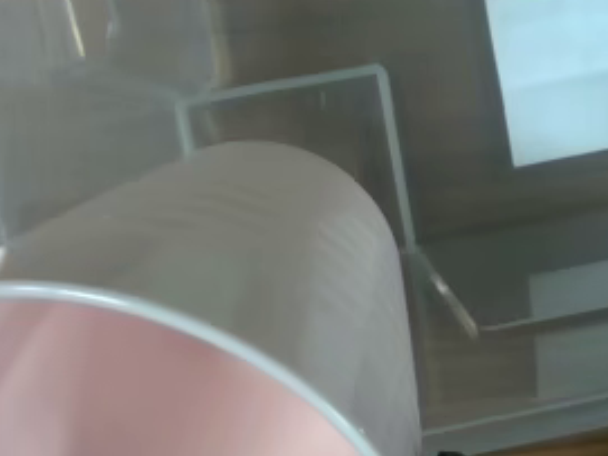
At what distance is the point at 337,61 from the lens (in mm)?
266

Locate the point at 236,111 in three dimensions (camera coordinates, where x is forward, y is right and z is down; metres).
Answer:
(0.272, -0.023, -0.042)

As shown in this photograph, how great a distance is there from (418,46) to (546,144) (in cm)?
6.0

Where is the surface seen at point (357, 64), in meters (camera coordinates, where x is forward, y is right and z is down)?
(0.265, 0.020, -0.059)

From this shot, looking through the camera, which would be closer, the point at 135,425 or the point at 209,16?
the point at 135,425

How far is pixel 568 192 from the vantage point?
0.876ft

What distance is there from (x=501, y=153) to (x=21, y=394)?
192 mm

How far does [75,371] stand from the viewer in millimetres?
136

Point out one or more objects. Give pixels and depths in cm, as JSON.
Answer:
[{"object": "pale pink cup", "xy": [93, 430], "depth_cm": 13.6}]

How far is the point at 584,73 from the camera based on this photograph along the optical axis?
25.9 cm

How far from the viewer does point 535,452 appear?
28.6cm

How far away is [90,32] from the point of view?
0.890 feet

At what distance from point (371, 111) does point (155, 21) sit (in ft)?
0.268

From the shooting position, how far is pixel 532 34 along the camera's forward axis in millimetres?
258

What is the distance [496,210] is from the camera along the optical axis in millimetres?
270

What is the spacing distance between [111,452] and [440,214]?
16.6 centimetres

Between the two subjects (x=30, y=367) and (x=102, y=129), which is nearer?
(x=30, y=367)
